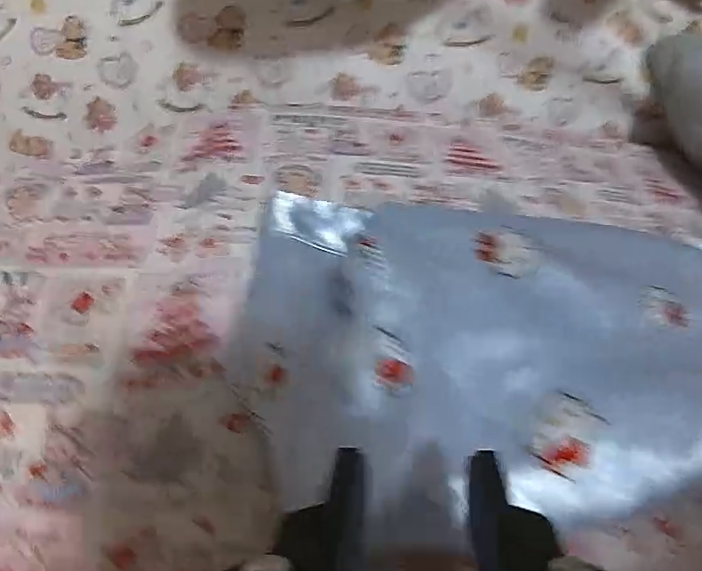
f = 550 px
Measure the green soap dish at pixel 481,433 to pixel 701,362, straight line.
Green soap dish not visible
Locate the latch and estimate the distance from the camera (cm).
Not found
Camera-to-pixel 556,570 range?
6.9 cm
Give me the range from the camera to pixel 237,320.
22.4 cm
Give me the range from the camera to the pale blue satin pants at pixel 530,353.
17.9 cm
